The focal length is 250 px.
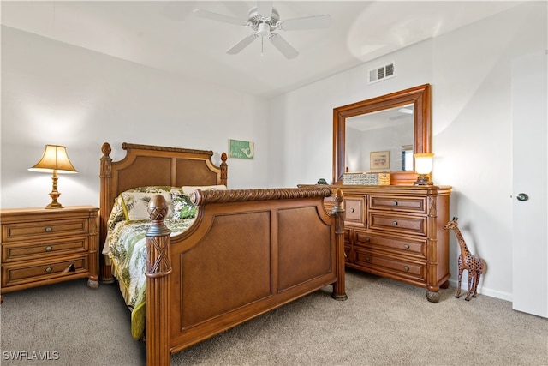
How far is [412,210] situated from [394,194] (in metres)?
0.23

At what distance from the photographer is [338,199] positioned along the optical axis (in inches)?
93.1

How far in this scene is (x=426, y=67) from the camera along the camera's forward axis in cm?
287

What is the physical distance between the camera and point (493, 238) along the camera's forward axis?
2436mm

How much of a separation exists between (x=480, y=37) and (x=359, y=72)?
131cm

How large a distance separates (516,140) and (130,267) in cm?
330

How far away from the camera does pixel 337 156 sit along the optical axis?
3717mm

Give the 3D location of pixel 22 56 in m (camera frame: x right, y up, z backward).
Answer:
(-2.66, 1.34, -2.68)

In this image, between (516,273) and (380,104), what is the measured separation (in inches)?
86.7

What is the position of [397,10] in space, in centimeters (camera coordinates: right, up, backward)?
(115, 160, -236)

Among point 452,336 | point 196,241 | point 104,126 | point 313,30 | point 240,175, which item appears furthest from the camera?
point 240,175

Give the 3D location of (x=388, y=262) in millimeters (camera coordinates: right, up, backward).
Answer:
(1188, -827, -2635)

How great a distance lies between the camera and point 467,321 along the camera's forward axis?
6.48ft

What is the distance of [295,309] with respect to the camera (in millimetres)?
2166

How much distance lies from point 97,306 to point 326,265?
6.79 ft

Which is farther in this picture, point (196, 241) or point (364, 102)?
point (364, 102)

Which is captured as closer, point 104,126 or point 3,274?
point 3,274

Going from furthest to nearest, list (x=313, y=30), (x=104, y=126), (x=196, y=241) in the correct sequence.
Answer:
1. (x=104, y=126)
2. (x=313, y=30)
3. (x=196, y=241)

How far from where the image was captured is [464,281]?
2.58 m

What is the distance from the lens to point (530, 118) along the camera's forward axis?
216 centimetres

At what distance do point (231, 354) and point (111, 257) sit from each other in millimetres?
1705

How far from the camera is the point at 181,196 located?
3.01 m

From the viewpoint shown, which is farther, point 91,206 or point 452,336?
point 91,206
